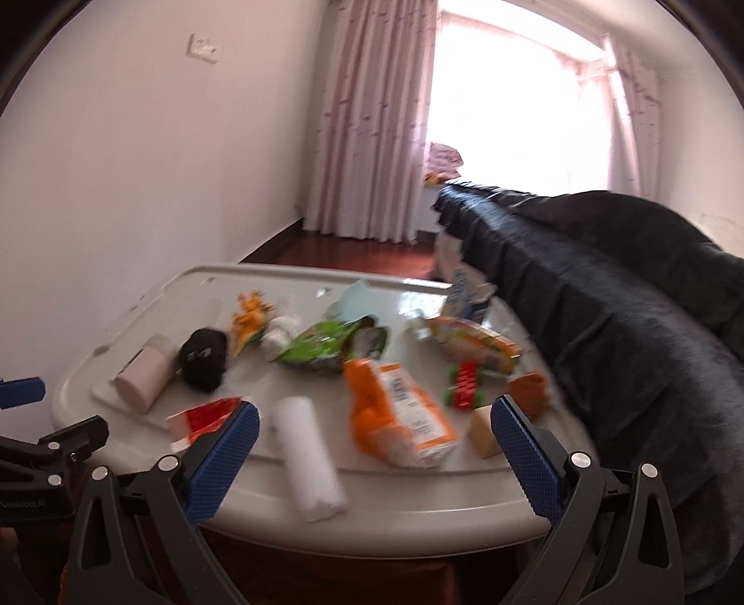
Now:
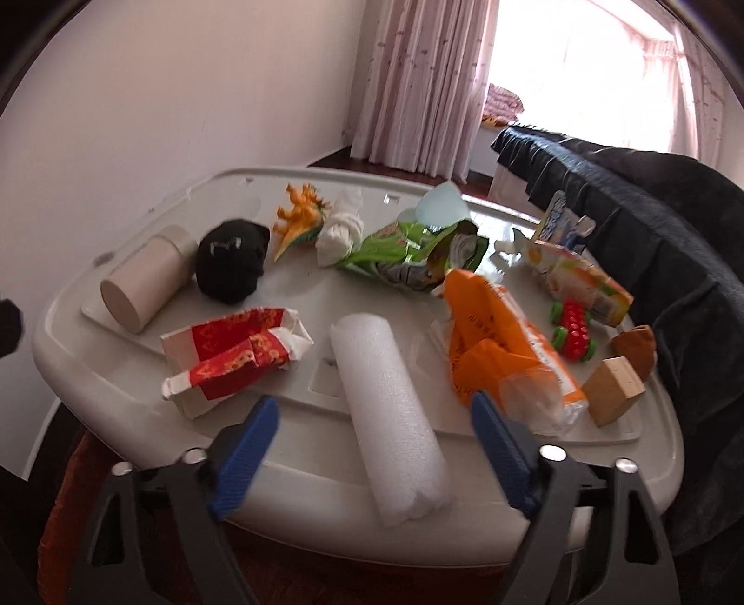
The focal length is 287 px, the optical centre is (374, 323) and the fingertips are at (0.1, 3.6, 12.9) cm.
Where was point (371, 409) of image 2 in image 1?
[295, 455]
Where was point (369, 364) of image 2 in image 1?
[296, 429]
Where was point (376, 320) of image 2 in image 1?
[302, 400]
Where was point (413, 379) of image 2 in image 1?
[325, 436]
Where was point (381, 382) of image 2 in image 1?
[302, 439]
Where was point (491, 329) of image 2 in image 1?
[374, 400]
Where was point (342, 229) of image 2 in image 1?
[279, 332]
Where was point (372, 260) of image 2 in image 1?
[297, 359]
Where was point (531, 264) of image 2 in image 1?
[433, 336]
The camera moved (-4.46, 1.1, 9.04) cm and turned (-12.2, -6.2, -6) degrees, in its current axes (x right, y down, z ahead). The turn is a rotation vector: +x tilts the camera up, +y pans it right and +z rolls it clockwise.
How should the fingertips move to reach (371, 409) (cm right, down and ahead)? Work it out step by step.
In image 1: (295, 455)
Lens distortion: too large to triangulate
Estimated depth ≈ 12.9 cm
Right of the camera = (x - centre x) · depth / focal length = (371 - 374) · 12.9 / 287 = -0.1 cm
Down from the camera = (y - centre y) · depth / focal length = (409 - 323) · 12.9 / 287 = 3.9 cm
From the fingertips = (right, down, depth) - fingertips = (-0.1, 3.9, 12.9) - (0.1, 3.6, 12.9) = (-0.2, 0.3, 0.0) cm
If I closed now, would that point be between the fingertips? yes
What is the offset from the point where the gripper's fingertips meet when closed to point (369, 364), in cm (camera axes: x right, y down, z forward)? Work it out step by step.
In image 1: (296, 429)
Lens distortion: too large to triangulate
Estimated depth ≈ 14.8 cm
Right of the camera = (x - centre x) · depth / focal length = (369 - 374) · 14.8 / 287 = -0.3 cm
Down from the camera = (y - centre y) · depth / focal length = (364 - 323) · 14.8 / 287 = 2.1 cm
From the fingertips = (right, down, depth) - fingertips = (-0.3, 2.1, 14.8) - (0.1, 3.6, 12.9) = (-0.4, -1.5, 1.9) cm
If I closed now, would that point be between the fingertips? no
